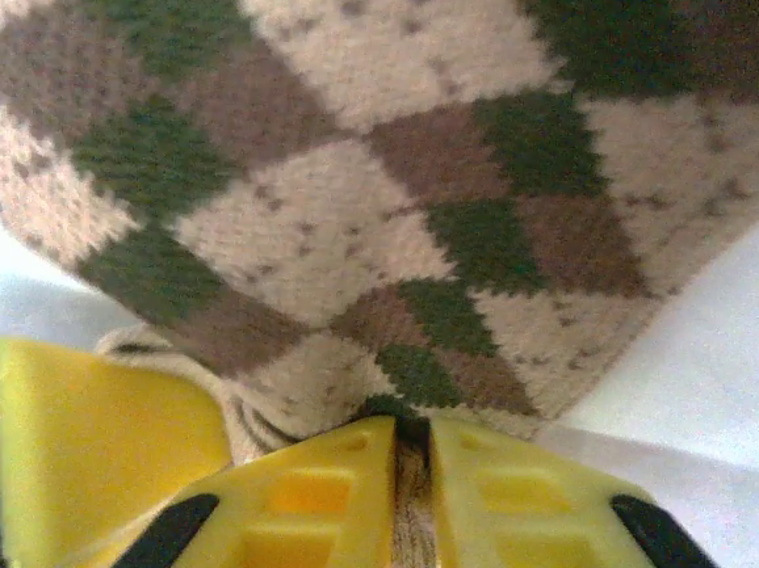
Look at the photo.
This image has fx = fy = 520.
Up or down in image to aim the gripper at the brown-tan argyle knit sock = up
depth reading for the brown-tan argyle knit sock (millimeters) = 63
